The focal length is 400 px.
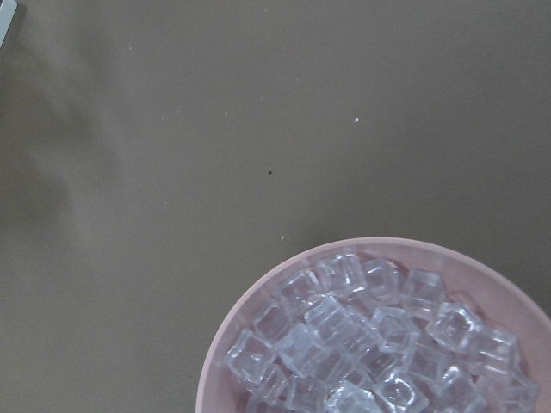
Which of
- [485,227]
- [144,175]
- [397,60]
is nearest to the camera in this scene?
[485,227]

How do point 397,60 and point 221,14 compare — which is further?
point 221,14

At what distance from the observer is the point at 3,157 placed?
0.36m

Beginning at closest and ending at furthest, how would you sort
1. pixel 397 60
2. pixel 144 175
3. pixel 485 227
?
pixel 485 227, pixel 397 60, pixel 144 175

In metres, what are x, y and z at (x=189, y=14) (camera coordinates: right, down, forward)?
(-0.075, -0.171, 0.351)

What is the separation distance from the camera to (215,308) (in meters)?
0.32

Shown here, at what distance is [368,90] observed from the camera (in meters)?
0.32

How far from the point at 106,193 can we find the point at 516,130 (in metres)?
0.33

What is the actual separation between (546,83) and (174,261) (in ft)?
1.05

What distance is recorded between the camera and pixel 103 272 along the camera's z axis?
1.102 feet

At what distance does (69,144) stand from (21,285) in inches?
5.07

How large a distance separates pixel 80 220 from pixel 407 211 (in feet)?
0.89

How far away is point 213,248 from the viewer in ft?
1.06

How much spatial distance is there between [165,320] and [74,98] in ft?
0.70

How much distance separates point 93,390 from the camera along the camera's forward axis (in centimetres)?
32.6

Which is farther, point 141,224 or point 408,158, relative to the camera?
point 141,224

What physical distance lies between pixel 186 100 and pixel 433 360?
0.892ft

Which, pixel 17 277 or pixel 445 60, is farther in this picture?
pixel 17 277

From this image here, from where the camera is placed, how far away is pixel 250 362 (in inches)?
9.55

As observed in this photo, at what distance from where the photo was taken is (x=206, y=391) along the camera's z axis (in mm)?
220

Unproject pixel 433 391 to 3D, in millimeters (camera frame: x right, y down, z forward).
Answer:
(98, 114, 248)

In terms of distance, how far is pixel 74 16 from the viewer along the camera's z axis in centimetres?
36.8

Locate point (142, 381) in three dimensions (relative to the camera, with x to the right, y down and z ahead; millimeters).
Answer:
(-107, 139, 321)
